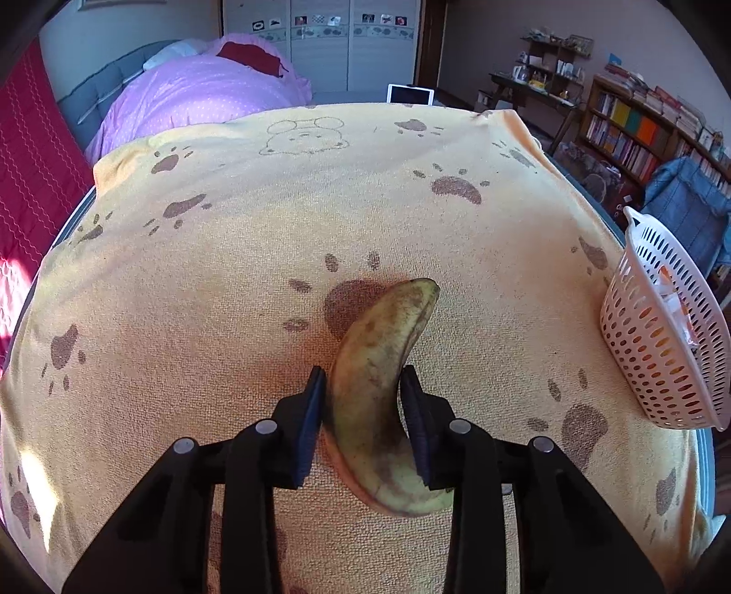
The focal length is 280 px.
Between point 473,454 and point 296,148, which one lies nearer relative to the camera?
point 473,454

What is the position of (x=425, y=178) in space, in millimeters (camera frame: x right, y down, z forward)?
(55, -108, 227)

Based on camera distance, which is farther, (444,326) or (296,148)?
(296,148)

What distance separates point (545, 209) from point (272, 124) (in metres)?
0.34

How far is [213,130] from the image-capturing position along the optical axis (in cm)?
28.7

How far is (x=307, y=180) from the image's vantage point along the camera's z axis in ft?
0.72

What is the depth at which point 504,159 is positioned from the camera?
10.76 inches

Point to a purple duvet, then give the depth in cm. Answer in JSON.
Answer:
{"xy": [205, 100], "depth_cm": 60.7}

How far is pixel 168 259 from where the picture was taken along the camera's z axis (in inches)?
6.39

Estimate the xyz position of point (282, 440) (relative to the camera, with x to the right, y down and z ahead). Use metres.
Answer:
(-0.024, 0.042, 0.075)

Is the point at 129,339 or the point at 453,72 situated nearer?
the point at 129,339

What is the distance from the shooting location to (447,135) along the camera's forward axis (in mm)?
299

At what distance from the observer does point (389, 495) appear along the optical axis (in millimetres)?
88

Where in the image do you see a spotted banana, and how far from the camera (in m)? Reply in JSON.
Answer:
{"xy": [381, 389], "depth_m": 0.104}

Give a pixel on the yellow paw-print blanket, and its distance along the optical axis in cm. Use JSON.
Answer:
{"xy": [273, 218], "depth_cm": 18.7}

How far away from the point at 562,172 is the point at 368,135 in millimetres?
314

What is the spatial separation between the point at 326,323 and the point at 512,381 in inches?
4.22

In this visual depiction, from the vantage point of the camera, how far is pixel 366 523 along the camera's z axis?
93mm

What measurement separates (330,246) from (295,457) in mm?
135

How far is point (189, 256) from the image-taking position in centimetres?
16.5
